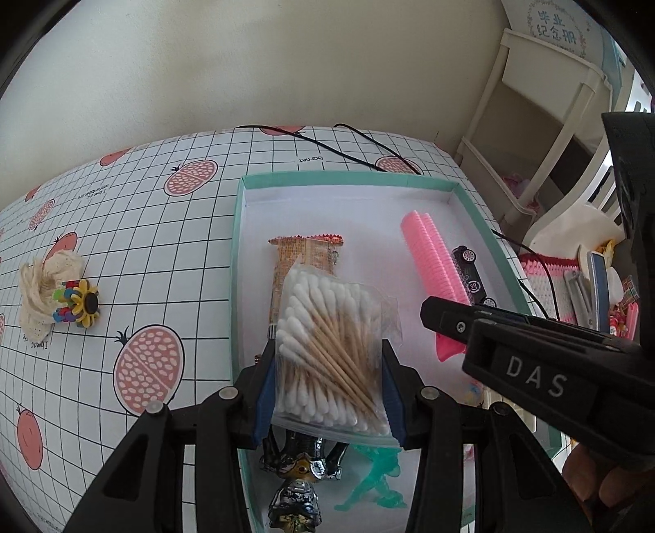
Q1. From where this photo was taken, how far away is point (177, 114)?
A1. 31.3 centimeters.

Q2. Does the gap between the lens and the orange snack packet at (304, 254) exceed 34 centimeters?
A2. No.

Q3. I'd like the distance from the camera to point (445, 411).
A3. 6.3 centimeters.

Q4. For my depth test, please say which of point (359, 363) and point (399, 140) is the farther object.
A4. Point (399, 140).

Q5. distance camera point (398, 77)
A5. 31.2 centimeters.

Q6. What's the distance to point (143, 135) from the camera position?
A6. 32.0 centimeters.

